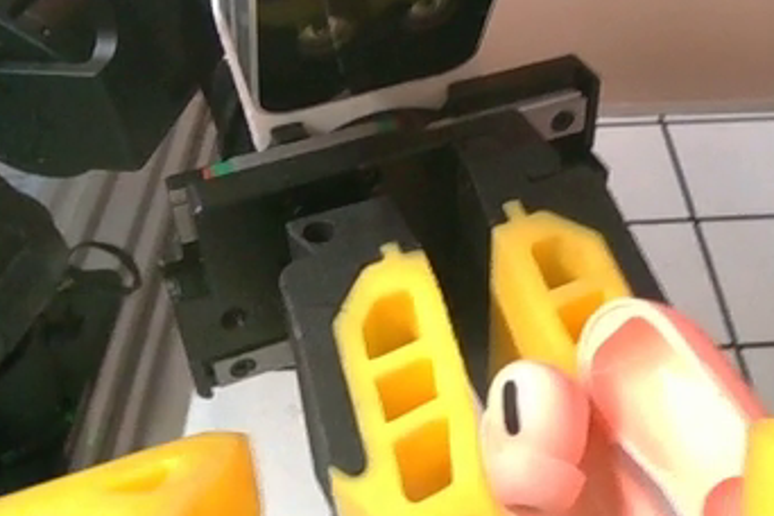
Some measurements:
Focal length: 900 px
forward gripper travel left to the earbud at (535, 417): 0.03m
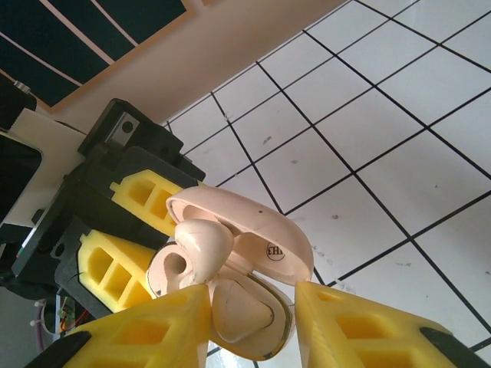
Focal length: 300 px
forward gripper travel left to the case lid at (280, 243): 0.01m
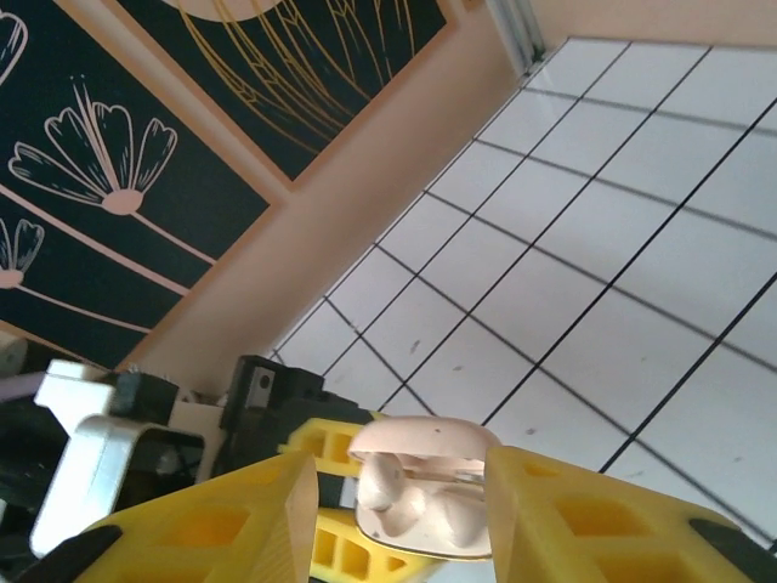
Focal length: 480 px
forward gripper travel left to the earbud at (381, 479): 0.04m
